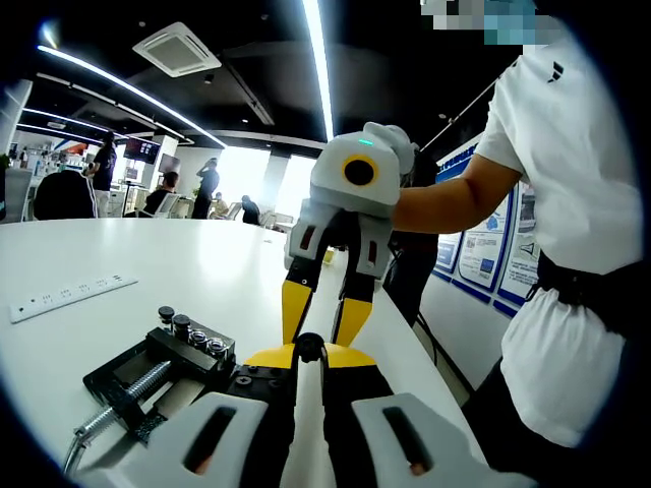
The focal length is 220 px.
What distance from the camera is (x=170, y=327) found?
0.172m

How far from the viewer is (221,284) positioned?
442mm

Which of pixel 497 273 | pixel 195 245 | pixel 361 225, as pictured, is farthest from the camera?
pixel 497 273

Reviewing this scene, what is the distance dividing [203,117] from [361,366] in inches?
217.97

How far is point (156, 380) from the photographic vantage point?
11.1 centimetres

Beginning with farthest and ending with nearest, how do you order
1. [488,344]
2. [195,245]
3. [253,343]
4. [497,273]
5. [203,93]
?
[203,93] → [497,273] → [488,344] → [195,245] → [253,343]

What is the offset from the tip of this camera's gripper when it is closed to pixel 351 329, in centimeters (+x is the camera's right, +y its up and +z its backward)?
(1.9, 0.3, -1.7)

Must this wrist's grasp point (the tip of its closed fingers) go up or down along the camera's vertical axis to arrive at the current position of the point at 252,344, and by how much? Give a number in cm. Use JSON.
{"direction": "down", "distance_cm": 8.0}

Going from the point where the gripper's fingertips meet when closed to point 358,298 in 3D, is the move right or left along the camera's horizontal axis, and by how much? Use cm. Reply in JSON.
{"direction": "right", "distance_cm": 2.6}

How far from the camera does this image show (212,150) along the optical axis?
16.755 ft

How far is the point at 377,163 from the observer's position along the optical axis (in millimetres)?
148

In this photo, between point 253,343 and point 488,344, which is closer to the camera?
point 253,343

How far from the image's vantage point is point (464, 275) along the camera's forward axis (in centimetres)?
173.5

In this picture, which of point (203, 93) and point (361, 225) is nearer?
point (361, 225)

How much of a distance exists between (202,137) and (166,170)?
2.843m

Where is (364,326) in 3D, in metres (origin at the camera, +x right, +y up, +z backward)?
(0.101, -0.171, -0.424)

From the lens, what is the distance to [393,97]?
230.5 cm

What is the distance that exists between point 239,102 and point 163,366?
443.7 centimetres

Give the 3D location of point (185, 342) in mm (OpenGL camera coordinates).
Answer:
(-131, -95, -168)

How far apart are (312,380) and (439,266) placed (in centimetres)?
250.7

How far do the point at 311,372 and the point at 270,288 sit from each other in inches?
11.52

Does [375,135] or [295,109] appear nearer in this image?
[375,135]

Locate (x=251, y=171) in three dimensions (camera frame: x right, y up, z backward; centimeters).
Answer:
(-170.9, 196.5, -516.2)

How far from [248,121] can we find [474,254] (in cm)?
485.4

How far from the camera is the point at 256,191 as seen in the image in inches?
202.42

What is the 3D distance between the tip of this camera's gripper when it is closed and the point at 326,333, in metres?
0.260

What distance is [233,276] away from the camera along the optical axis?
1.688 ft
